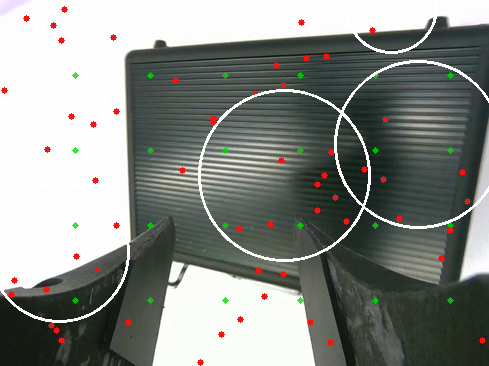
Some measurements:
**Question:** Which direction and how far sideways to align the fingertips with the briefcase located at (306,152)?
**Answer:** Roughly 53 millimeters to the right.

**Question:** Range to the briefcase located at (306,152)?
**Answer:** 236 millimeters or so.

